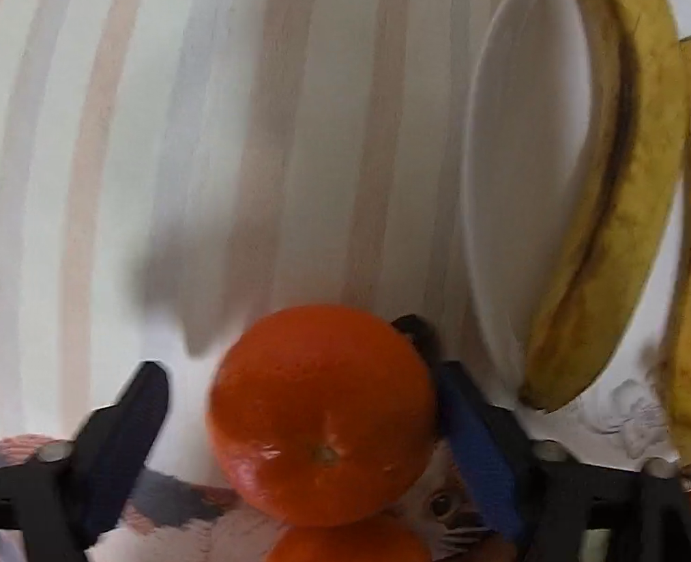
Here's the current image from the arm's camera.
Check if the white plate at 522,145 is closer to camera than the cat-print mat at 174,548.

yes

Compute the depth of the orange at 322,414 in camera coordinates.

Roughly 3.7 inches.

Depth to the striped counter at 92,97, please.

4.7 inches, roughly.

